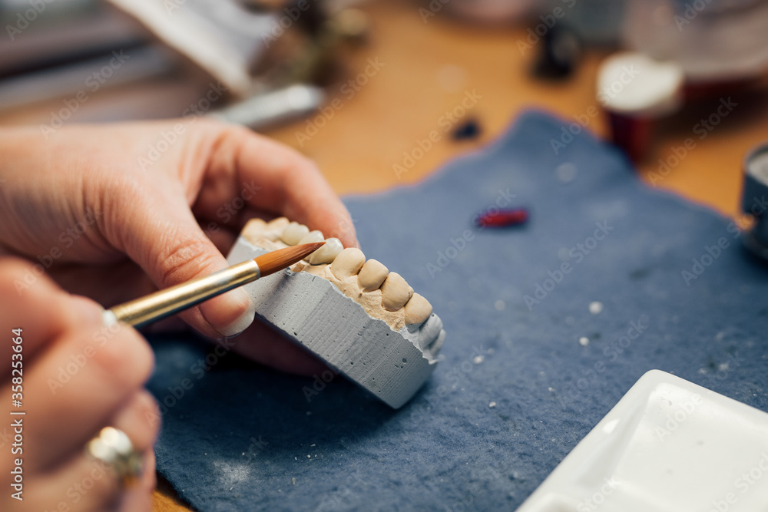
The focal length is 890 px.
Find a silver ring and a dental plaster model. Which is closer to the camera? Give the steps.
Silver ring: at (117, 454), depth ≈ 18.1 cm
Dental plaster model: at (345, 309), depth ≈ 22.7 cm
Compare the depths: 18.1 < 22.7
Closer: silver ring
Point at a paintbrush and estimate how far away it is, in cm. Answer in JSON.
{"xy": [206, 286], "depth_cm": 20.9}
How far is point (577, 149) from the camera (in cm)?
35.5
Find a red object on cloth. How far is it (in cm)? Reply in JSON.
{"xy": [502, 218], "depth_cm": 31.9}
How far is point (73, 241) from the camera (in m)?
0.266
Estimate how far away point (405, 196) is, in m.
0.338
